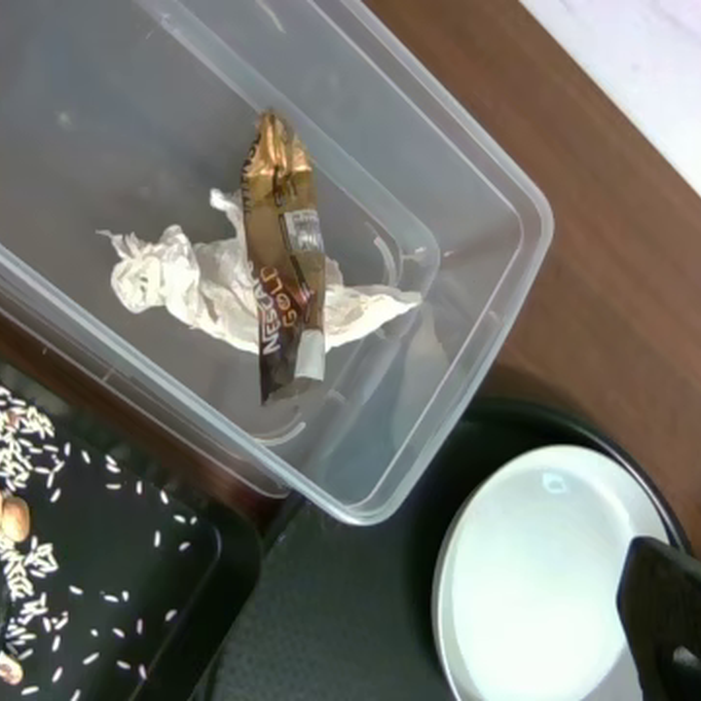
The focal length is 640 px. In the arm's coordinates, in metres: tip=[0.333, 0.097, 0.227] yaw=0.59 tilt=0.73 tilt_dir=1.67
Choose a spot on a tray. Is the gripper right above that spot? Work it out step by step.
Tray: pixel (150, 544)
Where the gripper would land: (129, 496)
Offset right in the picture ≈ 0.012 m
Offset up in the picture ≈ -0.024 m
Picture right, in the arm's axes = (cos(yaw), sin(yaw)) = (cos(0.59), sin(0.59)) = (0.831, 0.556)
Picture up, in the arm's axes = (-sin(yaw), cos(yaw)) = (-0.556, 0.831)
Move = offset right · picture right + offset up · picture up = 0.012 · (0.831, 0.556) + (-0.024) · (-0.556, 0.831) = (0.023, -0.013) m
New position = tip + move = (0.333, 0.097) + (0.023, -0.013) = (0.356, 0.084) m
Length of the move = √(0.023² + (-0.013)²) = 0.026 m
Lined up (within 0.02 m)? 0.026 ≥ 0.02, so no
